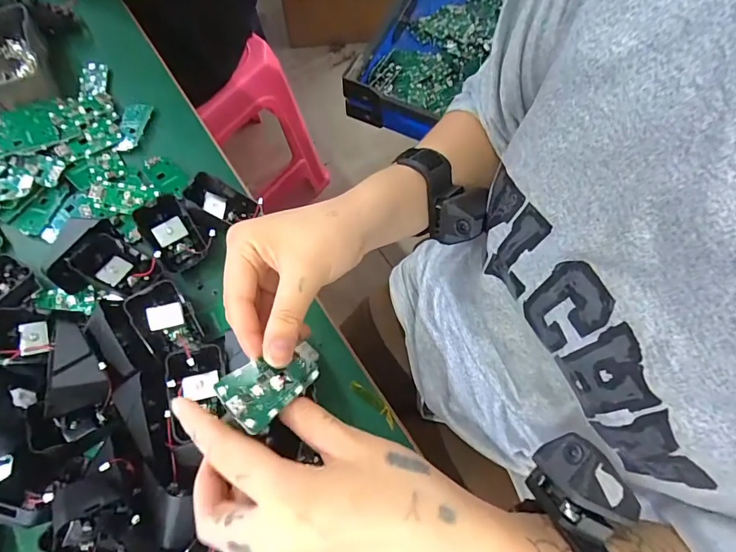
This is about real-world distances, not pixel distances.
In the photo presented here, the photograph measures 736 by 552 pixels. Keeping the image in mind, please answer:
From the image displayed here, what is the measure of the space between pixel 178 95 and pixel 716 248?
19.19 inches

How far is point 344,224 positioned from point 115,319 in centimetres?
23.5

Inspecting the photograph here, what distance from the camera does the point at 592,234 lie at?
23.2 centimetres

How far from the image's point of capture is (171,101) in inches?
18.04

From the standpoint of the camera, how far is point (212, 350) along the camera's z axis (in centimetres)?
33.7

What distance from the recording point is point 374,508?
0.186m

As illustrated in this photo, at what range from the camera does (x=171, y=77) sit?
468 mm

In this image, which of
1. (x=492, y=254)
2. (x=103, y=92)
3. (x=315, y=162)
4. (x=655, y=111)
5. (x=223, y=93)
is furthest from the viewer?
(x=315, y=162)

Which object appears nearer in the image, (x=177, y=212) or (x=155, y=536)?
(x=155, y=536)

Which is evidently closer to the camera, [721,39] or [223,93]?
[721,39]

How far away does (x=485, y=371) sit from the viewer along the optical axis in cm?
37.9

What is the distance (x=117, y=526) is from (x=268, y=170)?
121.9cm

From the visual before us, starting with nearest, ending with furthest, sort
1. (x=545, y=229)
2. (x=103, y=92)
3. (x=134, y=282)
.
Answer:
(x=545, y=229) < (x=134, y=282) < (x=103, y=92)

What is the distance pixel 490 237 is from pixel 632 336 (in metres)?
0.108

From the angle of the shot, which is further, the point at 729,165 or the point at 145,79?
the point at 145,79

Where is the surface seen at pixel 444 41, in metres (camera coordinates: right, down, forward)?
(0.137, -0.432, 0.789)

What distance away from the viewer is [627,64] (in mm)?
203

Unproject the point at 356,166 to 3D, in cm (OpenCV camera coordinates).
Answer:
(-4.1, -33.5, 129.3)

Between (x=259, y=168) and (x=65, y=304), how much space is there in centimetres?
105.1

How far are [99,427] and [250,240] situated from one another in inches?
8.35

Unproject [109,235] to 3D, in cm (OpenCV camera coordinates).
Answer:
(-23.5, -3.7, 36.8)

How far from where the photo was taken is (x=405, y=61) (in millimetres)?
783

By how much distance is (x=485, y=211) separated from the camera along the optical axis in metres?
0.319
